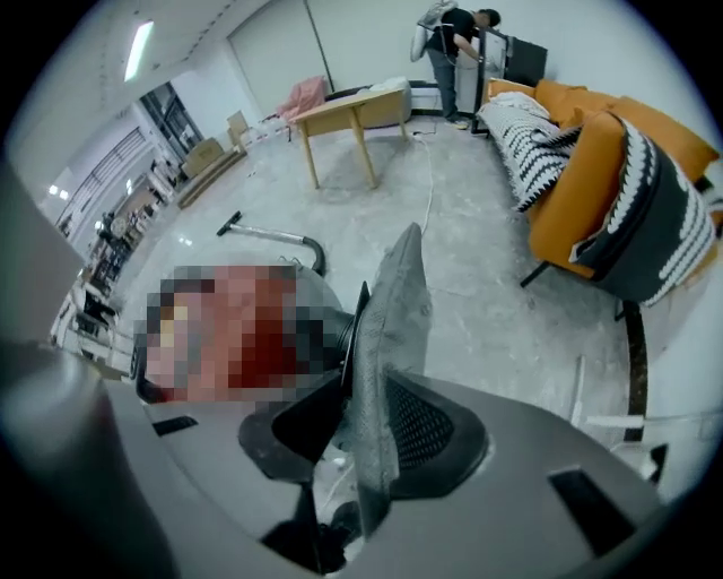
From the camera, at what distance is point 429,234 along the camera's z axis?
657 mm

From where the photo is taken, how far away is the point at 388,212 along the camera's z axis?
2.529 feet

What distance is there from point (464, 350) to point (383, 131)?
2143mm

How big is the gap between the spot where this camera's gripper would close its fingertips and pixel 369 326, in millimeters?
32

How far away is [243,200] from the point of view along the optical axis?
1325 mm

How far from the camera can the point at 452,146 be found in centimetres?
103.3

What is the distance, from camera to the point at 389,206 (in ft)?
2.596

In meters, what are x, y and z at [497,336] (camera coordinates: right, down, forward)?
(0.409, 0.138, 0.430)

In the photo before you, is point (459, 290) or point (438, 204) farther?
point (438, 204)

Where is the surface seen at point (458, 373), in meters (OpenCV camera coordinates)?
(0.267, 0.232, 0.415)

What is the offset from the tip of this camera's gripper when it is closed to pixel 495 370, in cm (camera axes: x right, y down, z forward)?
(38.7, 17.4, 28.4)

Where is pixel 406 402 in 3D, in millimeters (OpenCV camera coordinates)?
(23, 59, 80)

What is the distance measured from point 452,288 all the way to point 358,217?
54.2 centimetres

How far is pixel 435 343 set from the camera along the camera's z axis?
469 millimetres

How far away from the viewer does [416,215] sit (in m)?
0.724

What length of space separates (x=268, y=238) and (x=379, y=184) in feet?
2.344

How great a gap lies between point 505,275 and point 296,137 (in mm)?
3450

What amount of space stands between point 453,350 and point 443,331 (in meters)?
0.061

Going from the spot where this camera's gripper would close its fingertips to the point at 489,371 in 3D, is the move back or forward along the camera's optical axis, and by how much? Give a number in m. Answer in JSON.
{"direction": "forward", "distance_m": 0.287}

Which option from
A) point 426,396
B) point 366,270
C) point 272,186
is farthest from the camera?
point 272,186

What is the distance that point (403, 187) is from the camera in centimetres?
84.7

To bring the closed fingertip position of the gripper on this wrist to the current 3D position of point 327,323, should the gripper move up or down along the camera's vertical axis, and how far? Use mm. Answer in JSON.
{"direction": "up", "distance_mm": 26}

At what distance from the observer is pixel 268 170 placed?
159.5 cm

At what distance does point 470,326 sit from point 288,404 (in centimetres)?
54.4

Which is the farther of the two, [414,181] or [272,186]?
[272,186]

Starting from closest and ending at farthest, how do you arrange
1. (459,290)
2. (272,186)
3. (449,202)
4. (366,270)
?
1. (459,290)
2. (366,270)
3. (449,202)
4. (272,186)

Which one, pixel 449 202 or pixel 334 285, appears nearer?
pixel 334 285
